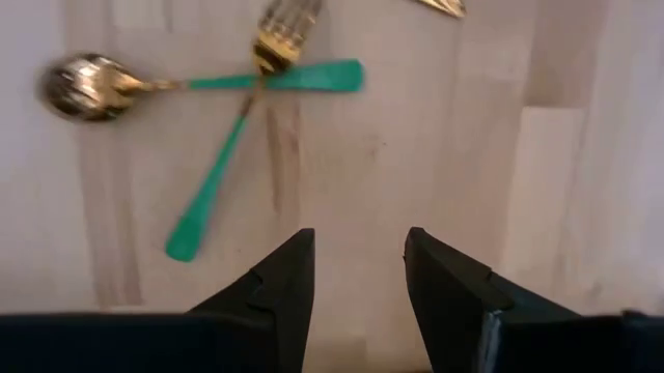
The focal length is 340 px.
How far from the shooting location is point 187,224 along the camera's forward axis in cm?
20.0

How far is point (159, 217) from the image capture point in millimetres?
197

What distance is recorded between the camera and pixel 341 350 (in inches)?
9.13

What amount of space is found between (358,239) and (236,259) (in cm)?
7.8

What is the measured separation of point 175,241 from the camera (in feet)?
0.660

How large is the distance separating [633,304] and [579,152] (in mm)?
136

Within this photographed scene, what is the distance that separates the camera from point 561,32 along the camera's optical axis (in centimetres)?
20.4

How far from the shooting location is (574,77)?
0.212 metres

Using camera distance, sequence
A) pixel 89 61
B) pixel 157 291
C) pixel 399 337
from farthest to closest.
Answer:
pixel 399 337
pixel 157 291
pixel 89 61

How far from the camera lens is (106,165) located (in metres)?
0.187

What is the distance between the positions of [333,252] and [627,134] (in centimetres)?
21.4

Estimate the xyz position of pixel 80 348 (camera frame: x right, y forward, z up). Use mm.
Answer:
(-26, 34, -17)

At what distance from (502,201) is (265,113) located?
165 millimetres

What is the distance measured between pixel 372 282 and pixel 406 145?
9.3 centimetres

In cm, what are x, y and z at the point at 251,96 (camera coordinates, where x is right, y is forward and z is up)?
(-4.4, 18.9, 5.0)

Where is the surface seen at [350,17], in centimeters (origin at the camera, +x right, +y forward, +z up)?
(1.2, 18.7, 9.4)

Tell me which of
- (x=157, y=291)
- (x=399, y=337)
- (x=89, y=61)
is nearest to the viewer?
(x=89, y=61)

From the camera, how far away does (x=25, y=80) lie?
17.3cm

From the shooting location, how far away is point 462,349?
0.225ft

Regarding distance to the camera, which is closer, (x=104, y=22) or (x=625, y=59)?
(x=104, y=22)

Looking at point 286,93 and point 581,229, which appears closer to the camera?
point 286,93

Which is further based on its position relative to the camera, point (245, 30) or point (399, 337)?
point (399, 337)

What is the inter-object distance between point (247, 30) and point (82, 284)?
0.587 feet
